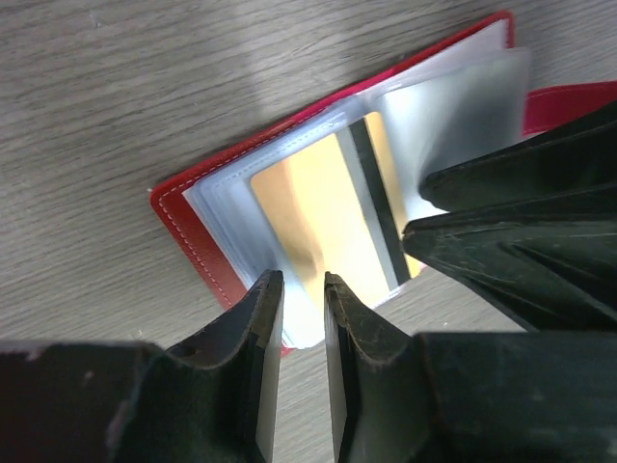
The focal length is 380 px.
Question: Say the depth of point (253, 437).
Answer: 6.9 cm

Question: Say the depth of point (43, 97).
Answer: 10.8 cm

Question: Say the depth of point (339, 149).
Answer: 14.1 cm

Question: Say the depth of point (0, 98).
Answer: 10.4 cm

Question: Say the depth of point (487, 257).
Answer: 13.0 cm

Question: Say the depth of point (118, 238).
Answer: 13.4 cm

